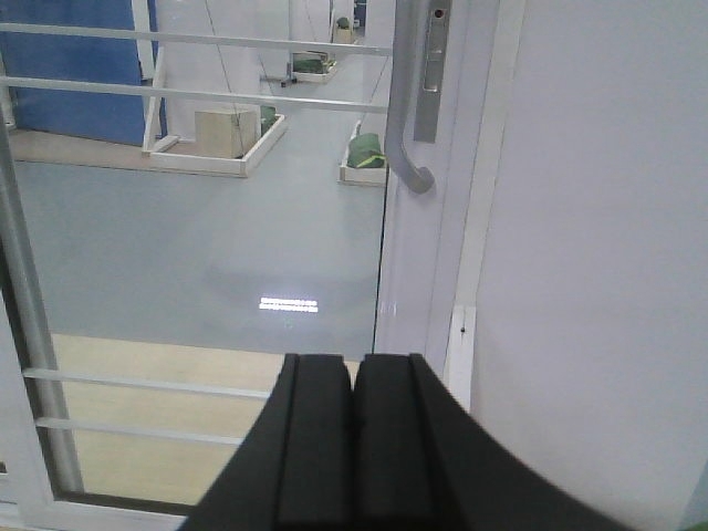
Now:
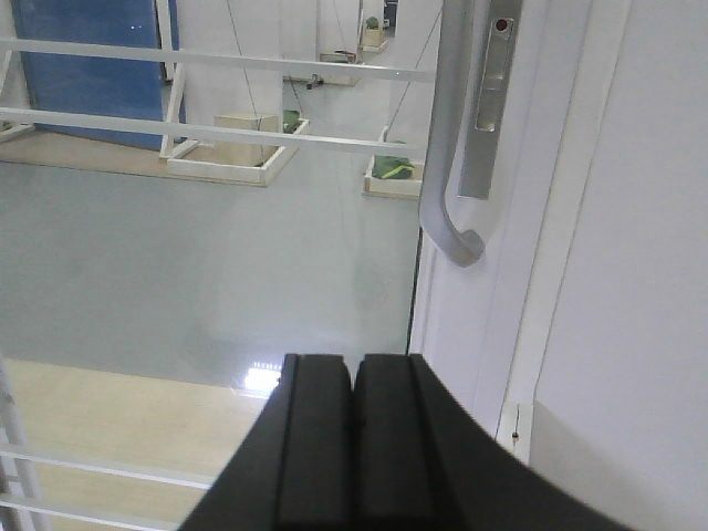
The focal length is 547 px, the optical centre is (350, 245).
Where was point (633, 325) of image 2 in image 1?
[545, 239]
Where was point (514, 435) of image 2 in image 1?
[462, 329]
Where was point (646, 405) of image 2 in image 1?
[559, 302]
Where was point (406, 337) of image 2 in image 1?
[378, 259]
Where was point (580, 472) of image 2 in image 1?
[514, 361]
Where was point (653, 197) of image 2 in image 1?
[552, 139]
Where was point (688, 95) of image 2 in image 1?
[570, 63]
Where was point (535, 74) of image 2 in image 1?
[464, 49]
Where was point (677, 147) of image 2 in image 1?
[566, 101]
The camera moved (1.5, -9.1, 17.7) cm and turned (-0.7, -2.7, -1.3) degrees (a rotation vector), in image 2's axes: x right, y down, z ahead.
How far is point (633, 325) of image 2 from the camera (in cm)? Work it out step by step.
Match in image 1: (545, 239)
Lens distortion: small
Without the rotation = (545, 239) rotated by (0.7, 2.7, 1.3) degrees = (575, 237)
Shift in y = 237 - 325 = -88 px
Pixels from centre = 237 - 245 = -8 px
Depth = (focal length * move down - pixels from centre * move ahead) / shift = (547 * (-9.1) - (-8) * 17.7) / (-88) = (-4977.7 - (-141.6)) / (-88) = -4836.1 / (-88) = 55.0 cm
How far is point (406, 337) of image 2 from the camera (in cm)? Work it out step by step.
Match in image 1: (378, 259)
Lens distortion: small
Without the rotation = (378, 259) rotated by (0.7, 2.7, 1.3) degrees = (404, 253)
Shift in y = 253 - 337 = -84 px
Pixels from centre = 253 - 245 = 8 px
Depth = (focal length * move down - pixels from centre * move ahead) / shift = (547 * (-9.1) - 8 * 17.7) / (-84) = (-4977.7 - 141.6) / (-84) = -5119.3 / (-84) = 60.9 cm
